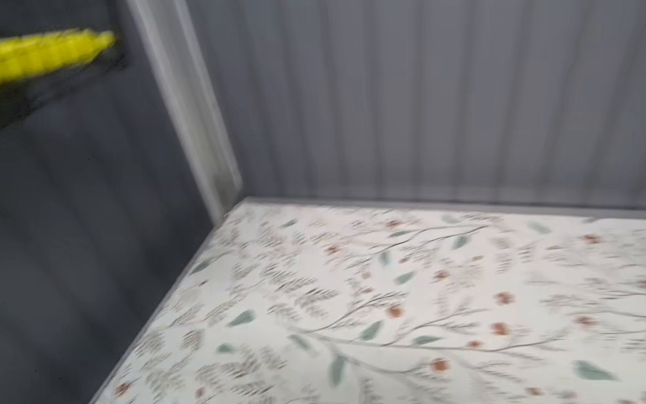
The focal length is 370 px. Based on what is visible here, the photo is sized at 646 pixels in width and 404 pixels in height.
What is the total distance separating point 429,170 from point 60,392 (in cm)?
51.7

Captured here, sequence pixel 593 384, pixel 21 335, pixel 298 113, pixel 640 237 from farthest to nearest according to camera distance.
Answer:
pixel 298 113 > pixel 640 237 > pixel 21 335 > pixel 593 384

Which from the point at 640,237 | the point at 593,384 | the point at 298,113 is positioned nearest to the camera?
the point at 593,384

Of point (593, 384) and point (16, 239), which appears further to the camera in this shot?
point (16, 239)

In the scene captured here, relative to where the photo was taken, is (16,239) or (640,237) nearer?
(16,239)

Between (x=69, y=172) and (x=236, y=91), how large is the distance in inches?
9.71

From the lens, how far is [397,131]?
531 mm

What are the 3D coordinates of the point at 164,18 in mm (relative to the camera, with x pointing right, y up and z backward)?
(-204, 218, -519)

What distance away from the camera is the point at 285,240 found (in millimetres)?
521

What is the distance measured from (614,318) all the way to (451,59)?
31.8cm

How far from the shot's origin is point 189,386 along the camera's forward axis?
359mm

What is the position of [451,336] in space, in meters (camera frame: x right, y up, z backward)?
(0.129, -0.127, -0.357)

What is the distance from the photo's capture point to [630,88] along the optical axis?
1.392 feet

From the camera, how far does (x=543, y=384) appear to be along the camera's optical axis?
305 millimetres

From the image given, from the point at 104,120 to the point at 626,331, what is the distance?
1.927 feet

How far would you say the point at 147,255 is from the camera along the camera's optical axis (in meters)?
0.509

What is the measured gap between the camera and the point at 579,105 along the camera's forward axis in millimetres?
448

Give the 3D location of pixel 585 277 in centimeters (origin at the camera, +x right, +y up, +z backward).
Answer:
(28.7, -7.7, -38.9)

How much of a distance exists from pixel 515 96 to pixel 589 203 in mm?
186

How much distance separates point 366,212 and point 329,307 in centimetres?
17.1

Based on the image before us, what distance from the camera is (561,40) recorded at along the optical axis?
421 millimetres

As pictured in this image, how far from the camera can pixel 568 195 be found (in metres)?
0.509
